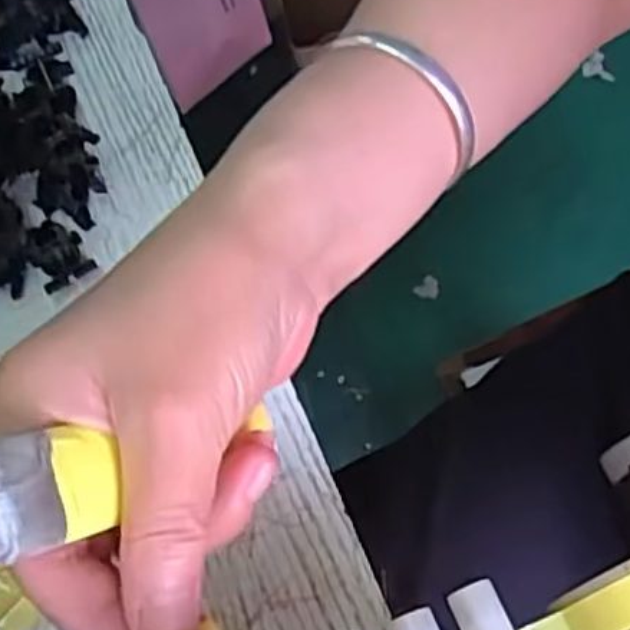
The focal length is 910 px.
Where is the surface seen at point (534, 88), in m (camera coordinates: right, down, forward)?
(0.077, -0.079, 0.321)

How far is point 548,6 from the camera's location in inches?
12.01

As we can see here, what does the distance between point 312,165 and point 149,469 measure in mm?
91

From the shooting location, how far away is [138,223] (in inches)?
15.28

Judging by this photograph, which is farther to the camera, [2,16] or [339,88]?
[2,16]

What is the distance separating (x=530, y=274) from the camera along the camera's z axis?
65.5 centimetres

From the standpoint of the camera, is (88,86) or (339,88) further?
(88,86)

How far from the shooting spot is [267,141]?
9.33 inches

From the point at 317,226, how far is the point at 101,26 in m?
0.239

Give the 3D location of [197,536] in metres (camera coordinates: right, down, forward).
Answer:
(-0.027, 0.050, 0.204)

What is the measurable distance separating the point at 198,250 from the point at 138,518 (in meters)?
0.064

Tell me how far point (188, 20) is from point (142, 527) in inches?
27.69

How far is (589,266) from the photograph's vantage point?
25.58 inches

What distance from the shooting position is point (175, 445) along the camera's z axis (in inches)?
7.98

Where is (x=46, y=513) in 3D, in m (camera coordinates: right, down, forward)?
(-0.057, 0.042, 0.191)

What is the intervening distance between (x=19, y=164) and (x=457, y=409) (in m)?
0.277

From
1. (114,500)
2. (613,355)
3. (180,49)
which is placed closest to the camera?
(114,500)

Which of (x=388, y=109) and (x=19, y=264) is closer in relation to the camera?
(x=388, y=109)

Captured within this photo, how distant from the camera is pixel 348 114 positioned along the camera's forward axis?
0.254 metres

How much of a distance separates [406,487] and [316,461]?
0.545 ft

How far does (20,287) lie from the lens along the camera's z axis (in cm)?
37.8

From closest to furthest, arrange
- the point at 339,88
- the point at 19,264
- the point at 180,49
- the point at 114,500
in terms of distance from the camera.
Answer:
the point at 114,500 < the point at 339,88 < the point at 19,264 < the point at 180,49

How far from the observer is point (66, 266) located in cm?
37.1
